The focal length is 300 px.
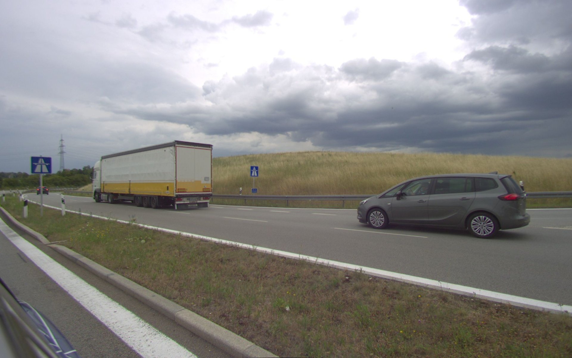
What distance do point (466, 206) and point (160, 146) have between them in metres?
16.8

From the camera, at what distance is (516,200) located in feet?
22.8

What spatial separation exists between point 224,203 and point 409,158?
25643 mm

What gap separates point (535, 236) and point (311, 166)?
3100 centimetres

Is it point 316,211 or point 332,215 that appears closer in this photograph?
point 332,215

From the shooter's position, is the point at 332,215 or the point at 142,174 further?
the point at 142,174

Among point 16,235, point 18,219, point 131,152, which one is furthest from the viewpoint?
point 131,152

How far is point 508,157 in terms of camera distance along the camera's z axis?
32603 mm

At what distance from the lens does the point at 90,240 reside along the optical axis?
7795mm

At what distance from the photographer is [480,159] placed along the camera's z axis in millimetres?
31156

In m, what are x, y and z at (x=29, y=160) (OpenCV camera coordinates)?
(-12.04, -0.82, 14.19)

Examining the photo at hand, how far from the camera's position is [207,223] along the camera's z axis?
38.0 feet

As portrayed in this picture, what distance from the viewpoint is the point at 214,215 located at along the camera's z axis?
49.4ft

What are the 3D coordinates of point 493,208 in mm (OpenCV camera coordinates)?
(5146, 734, 7230)

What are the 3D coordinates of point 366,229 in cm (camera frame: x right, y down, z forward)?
(262, 153, 913)

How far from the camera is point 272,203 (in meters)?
24.4

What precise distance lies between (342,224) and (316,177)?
56.7 feet

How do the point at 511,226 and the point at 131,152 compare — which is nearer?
the point at 511,226

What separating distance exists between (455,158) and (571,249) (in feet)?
108

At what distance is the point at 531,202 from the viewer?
22.2 feet

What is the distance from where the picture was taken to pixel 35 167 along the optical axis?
1461 centimetres

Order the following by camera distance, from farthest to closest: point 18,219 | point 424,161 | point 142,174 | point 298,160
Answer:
point 298,160 > point 424,161 > point 142,174 > point 18,219

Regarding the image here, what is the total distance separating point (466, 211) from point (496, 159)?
30885mm
